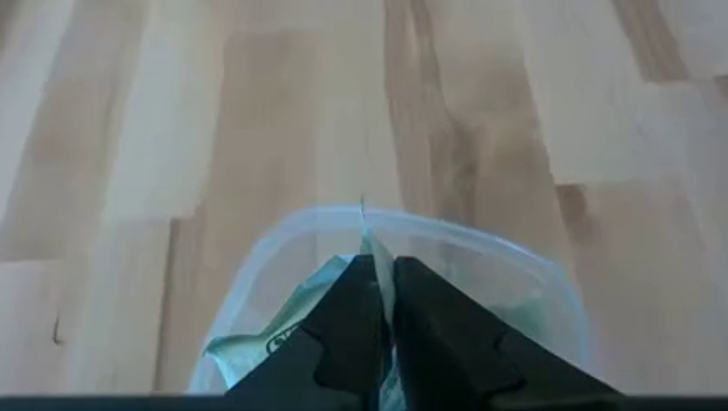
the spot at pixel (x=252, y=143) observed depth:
22.4 cm
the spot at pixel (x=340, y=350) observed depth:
6.8 cm
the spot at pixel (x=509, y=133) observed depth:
21.6 cm
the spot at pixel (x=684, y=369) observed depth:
17.1 cm
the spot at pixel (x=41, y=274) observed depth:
20.3 cm
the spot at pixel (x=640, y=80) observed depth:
22.3 cm
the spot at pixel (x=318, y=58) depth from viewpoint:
24.3 cm
